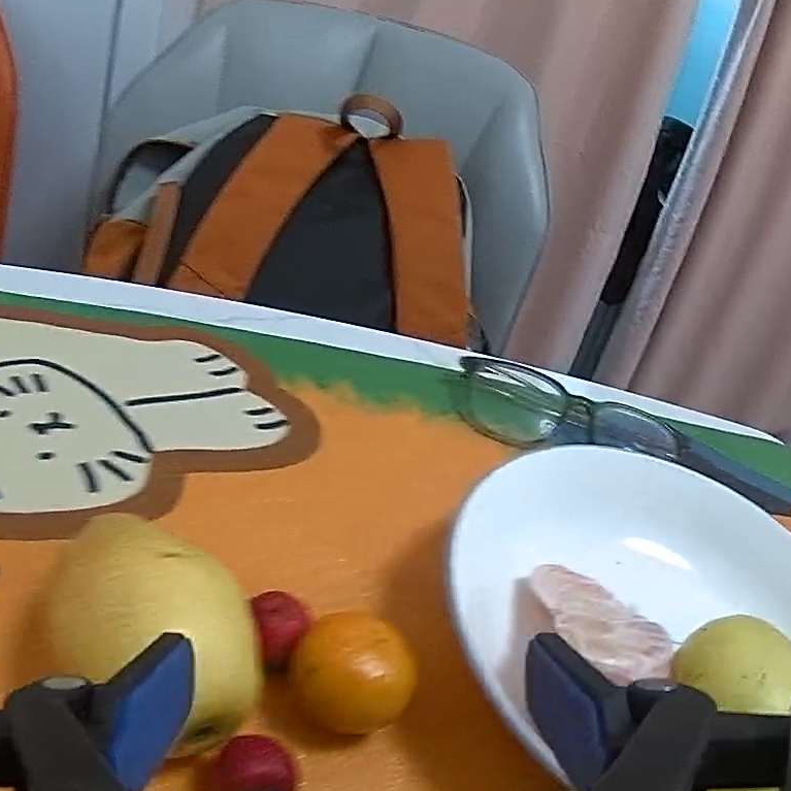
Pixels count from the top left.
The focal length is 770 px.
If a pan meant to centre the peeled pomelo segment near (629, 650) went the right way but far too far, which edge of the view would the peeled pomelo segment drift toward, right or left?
left
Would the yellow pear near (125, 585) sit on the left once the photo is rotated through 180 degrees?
no
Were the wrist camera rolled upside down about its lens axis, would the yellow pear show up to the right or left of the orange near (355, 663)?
right
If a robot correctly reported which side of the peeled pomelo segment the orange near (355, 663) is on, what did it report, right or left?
left
